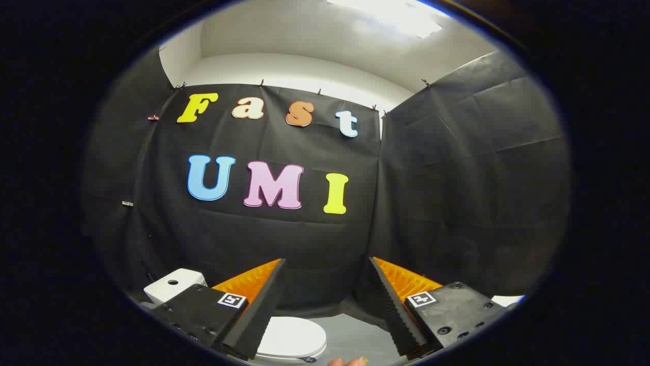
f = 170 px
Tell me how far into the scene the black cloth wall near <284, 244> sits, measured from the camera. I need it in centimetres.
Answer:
94.4 centimetres.
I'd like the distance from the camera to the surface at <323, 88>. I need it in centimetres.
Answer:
138.6 centimetres.
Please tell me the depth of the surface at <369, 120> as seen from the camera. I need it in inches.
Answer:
56.6 inches.
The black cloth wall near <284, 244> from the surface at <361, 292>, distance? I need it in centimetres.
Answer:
80.1 centimetres.
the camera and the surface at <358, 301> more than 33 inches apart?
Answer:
Yes.
